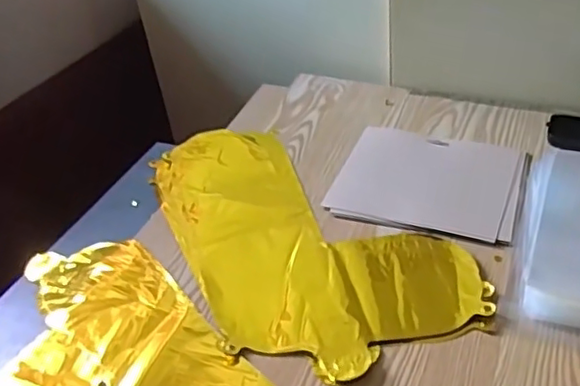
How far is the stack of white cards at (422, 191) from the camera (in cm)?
72.6
